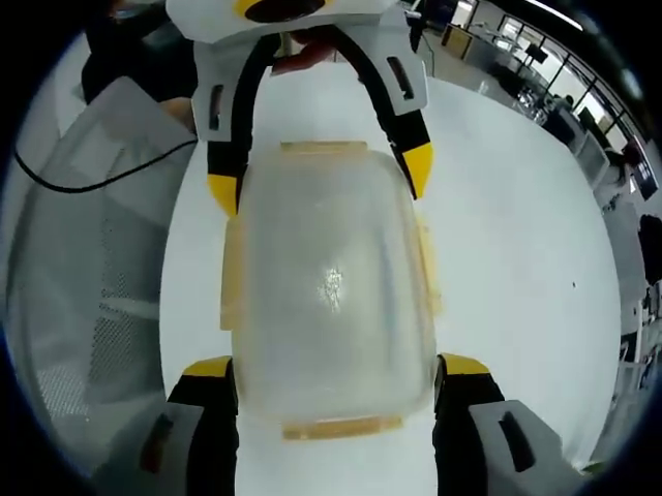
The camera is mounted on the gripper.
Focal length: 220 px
What's the distance to the spot at pixel <343, 336> from the camera position? Tell me briefly.
Answer:
From where the picture was taken, the spot at pixel <343, 336> is about 13.3 cm away.
What's the distance to the spot at pixel <366, 389> from the camera position? Tell me briefly.
Answer:
From where the picture was taken, the spot at pixel <366, 389> is about 12.0 cm away.
What's the distance to the spot at pixel <470, 280> from the camera position? Tell me briefly.
Answer:
From where the picture was taken, the spot at pixel <470, 280> is about 19.3 cm away.
What's the distance to the spot at pixel <322, 428> from the camera position? Tell me briefly.
Answer:
From where the picture was taken, the spot at pixel <322, 428> is about 10.7 cm away.
What's the distance to the spot at pixel <389, 275> from the camera position? Tell me briefly.
Answer:
From where the picture was taken, the spot at pixel <389, 275> is about 14.7 cm away.
